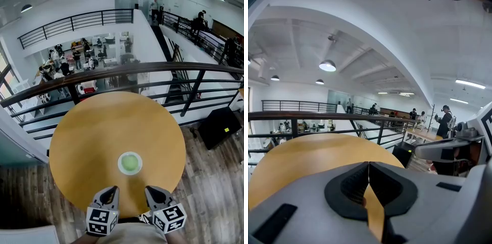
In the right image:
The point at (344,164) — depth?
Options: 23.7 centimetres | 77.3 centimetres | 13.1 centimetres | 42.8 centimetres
42.8 centimetres

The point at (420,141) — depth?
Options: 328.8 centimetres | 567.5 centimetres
328.8 centimetres

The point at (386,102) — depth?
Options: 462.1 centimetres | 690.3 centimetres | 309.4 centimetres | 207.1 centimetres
690.3 centimetres

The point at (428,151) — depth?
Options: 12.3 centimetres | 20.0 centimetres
12.3 centimetres

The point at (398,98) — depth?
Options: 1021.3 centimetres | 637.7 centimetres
637.7 centimetres

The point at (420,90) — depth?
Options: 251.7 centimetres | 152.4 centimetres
251.7 centimetres

